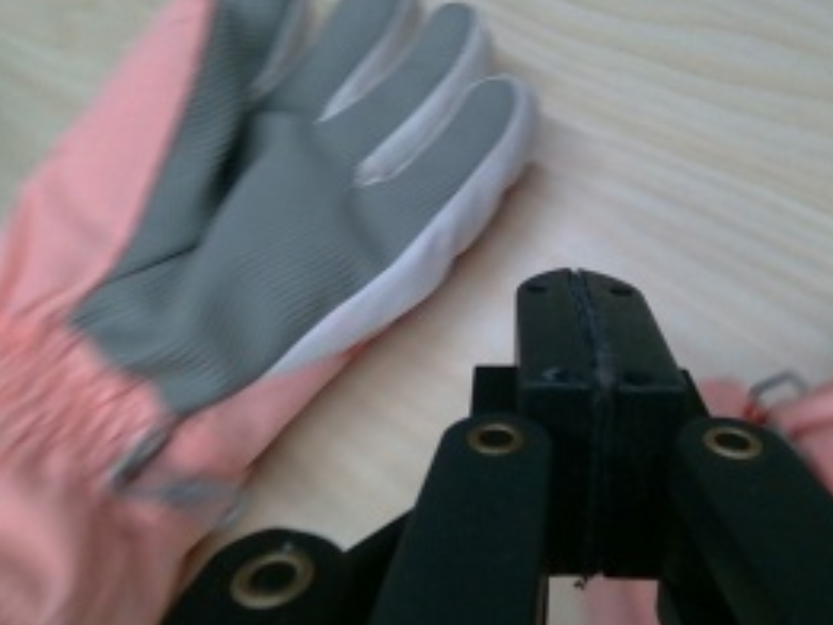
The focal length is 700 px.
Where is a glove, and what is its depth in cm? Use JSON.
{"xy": [256, 202], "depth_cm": 17.3}
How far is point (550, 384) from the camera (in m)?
0.078
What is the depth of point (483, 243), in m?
0.205
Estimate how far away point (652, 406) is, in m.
0.077
